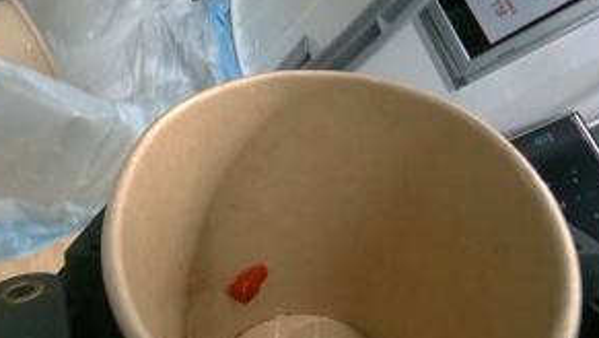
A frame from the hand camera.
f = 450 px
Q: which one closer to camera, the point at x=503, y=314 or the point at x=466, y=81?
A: the point at x=503, y=314
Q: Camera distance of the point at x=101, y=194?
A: 0.186 m
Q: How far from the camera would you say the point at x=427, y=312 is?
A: 0.106 m
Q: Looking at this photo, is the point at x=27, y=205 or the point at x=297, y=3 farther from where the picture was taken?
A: the point at x=297, y=3
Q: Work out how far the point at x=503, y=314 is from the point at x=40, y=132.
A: 0.151 m
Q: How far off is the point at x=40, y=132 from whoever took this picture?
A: 0.152 m
